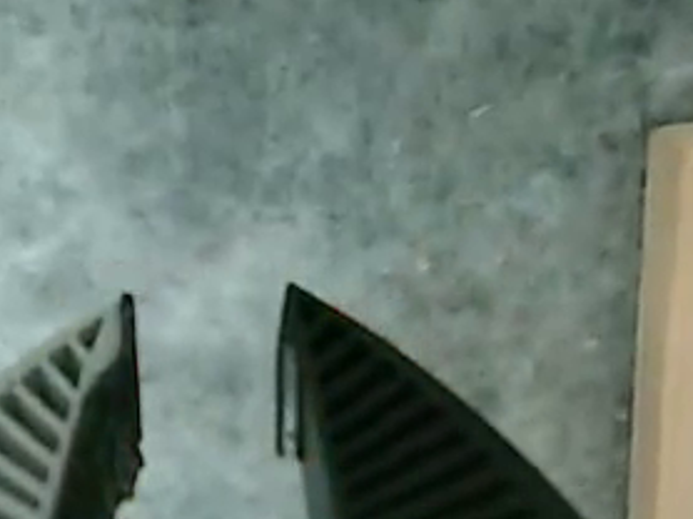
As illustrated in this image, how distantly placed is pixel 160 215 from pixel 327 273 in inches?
0.93

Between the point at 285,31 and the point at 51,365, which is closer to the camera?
the point at 51,365

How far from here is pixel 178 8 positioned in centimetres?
13.4

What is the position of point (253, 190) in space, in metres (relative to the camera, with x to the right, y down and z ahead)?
(-0.012, -0.009, 0.145)

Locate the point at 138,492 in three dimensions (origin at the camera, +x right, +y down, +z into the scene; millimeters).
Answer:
(-30, 33, 162)

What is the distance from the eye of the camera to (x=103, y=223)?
143mm

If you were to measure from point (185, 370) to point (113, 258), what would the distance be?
0.064 ft

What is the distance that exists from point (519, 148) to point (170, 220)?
1.82 inches

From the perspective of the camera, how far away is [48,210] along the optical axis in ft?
0.465

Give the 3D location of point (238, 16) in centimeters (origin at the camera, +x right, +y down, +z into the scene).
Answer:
(-1.3, -3.0, 13.6)

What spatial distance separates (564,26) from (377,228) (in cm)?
3.5

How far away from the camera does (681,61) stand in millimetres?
145

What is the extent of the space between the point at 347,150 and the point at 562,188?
0.029 meters

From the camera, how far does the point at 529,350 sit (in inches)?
6.28

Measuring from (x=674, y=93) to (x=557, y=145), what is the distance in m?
0.016

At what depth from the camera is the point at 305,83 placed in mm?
140

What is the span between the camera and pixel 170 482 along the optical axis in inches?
6.37

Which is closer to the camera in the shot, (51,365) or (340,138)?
(51,365)

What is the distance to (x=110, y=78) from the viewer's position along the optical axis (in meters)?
0.136

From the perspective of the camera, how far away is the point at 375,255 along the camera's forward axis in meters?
0.151
